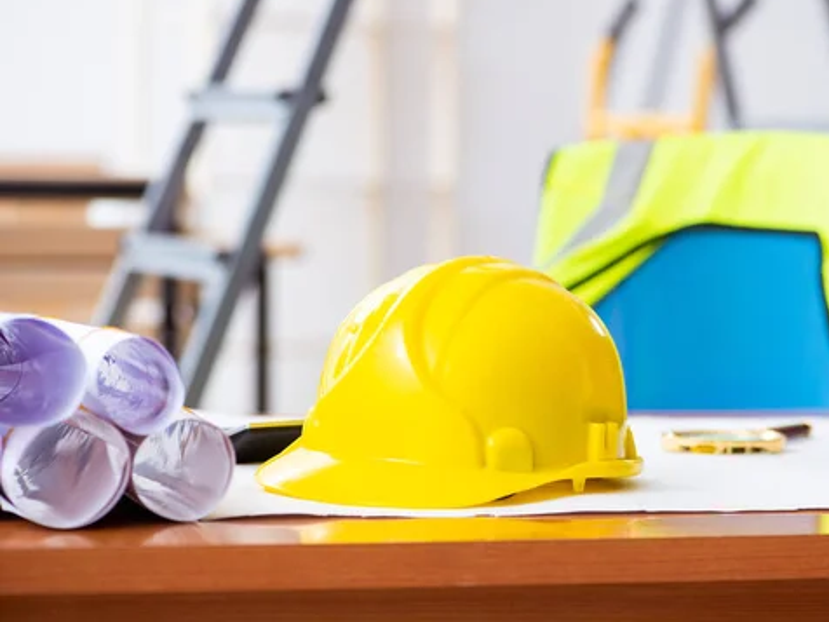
camera range to the hard hat brim (meters)	1.56
lens-to-chair backrest distance (meters)	2.49
the yellow hard hat depth (meters)	1.58
